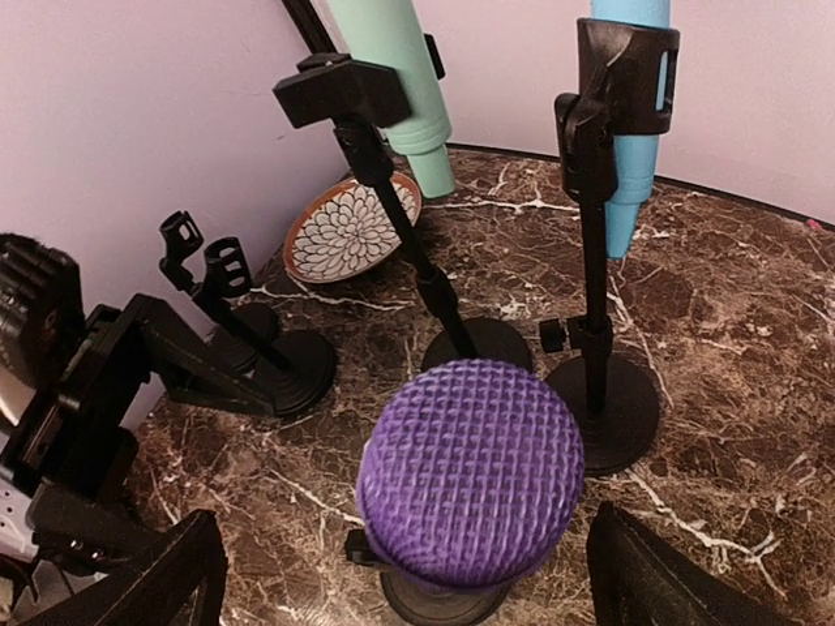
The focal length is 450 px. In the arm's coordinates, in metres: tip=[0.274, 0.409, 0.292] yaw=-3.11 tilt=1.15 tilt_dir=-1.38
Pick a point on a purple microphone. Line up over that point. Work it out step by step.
Purple microphone: pixel (471, 481)
Spot straight below the gripper: (407, 540)
Error right in the image ≈ 0.021 m
Error up in the image ≈ 0.004 m
Image right, in the arm's axes = (cos(yaw), sin(yaw)) = (cos(-3.11), sin(-3.11)) = (-1.000, -0.032)
Image up, in the arm's axes = (-sin(yaw), cos(yaw)) = (0.032, -1.000)
Move = error right × image right + error up × image up = 0.021 × (-1.000, -0.032) + 0.004 × (0.032, -1.000) = (-0.021, -0.005) m
Target = tip + move = (0.274, 0.409) + (-0.021, -0.005) = (0.253, 0.404) m
Length of the move = √((-0.021)² + (-0.005)²) = 0.022 m
Lined up before the move (within 0.02 m)? 0.022 ≥ 0.02, so no
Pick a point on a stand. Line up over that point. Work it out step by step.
Stand: pixel (616, 410)
Spot straight below the gripper: (407, 540)
Error right in the image ≈ 0.092 m
Error up in the image ≈ 0.131 m
Image right, in the arm's axes = (cos(yaw), sin(yaw)) = (cos(-3.11), sin(-3.11)) = (-1.000, -0.032)
Image up, in the arm's axes = (-sin(yaw), cos(yaw)) = (0.032, -1.000)
Move = error right × image right + error up × image up = 0.092 × (-1.000, -0.032) + 0.131 × (0.032, -1.000) = (-0.088, -0.134) m
Target = tip + move = (0.274, 0.409) + (-0.088, -0.134) = (0.186, 0.275) m
Length of the move = √((-0.088)² + (-0.134)²) = 0.160 m
Lined up before the move (within 0.02 m)? 0.160 ≥ 0.02, so no
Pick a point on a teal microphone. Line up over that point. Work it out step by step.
Teal microphone: pixel (381, 31)
Spot straight below the gripper: (407, 540)
Error right in the image ≈ 0.011 m (as if seen from straight overhead; perspective puts the point's pixel left of the landing spot)
Error up in the image ≈ 0.168 m
Image right, in the arm's axes = (cos(yaw), sin(yaw)) = (cos(-3.11), sin(-3.11)) = (-1.000, -0.032)
Image up, in the arm's axes = (-sin(yaw), cos(yaw)) = (0.032, -1.000)
Move = error right × image right + error up × image up = 0.011 × (-1.000, -0.032) + 0.168 × (0.032, -1.000) = (-0.006, -0.168) m
Target = tip + move = (0.274, 0.409) + (-0.006, -0.168) = (0.268, 0.241) m
Length of the move = √((-0.006)² + (-0.168)²) = 0.168 m
Lined up before the move (within 0.02 m)? 0.168 ≥ 0.02, so no
